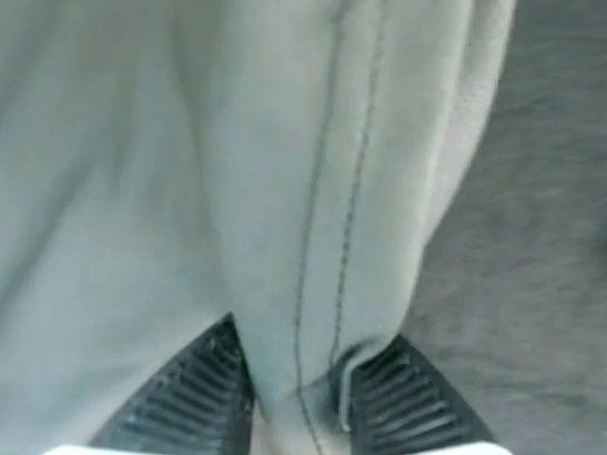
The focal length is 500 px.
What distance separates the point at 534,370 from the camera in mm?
170

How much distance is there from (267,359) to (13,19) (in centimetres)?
13.6

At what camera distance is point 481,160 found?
153 millimetres

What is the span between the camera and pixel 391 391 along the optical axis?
109 millimetres

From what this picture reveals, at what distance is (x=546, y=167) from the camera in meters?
0.151

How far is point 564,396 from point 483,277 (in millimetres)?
55

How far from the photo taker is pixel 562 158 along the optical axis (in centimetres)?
15.0

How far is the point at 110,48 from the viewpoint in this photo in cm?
17.1

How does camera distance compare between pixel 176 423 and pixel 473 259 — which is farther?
pixel 473 259

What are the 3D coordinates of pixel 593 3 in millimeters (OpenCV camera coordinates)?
(81, -63, 137)

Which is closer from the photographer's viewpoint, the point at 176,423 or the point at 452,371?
the point at 176,423

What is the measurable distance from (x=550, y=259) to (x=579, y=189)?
2.4 cm

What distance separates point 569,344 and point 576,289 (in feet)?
0.067

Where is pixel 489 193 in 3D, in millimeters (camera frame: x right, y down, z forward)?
(59, -11, 155)

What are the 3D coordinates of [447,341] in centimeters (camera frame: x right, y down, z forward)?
(5.0, 4.0, 17.1)

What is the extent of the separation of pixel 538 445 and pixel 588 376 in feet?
0.106

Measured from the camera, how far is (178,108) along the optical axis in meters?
0.169

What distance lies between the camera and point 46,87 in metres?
0.175

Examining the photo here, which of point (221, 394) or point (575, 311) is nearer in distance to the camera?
point (221, 394)

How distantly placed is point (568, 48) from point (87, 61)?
151 mm

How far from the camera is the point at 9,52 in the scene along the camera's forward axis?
0.563 ft
